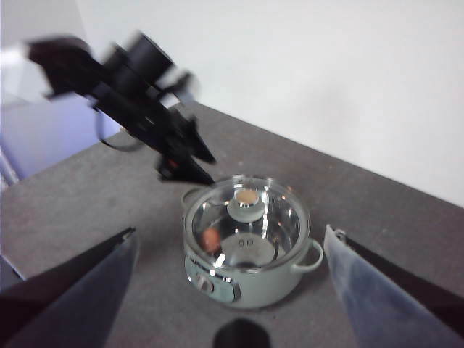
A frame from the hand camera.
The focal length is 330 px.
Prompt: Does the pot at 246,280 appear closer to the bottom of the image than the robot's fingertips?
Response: Yes

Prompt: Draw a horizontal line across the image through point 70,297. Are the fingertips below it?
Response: No

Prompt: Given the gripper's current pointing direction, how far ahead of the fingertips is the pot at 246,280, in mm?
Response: 321 mm

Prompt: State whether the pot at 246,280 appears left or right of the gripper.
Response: Right

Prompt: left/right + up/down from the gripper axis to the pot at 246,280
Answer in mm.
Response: 16 mm right, 286 mm down

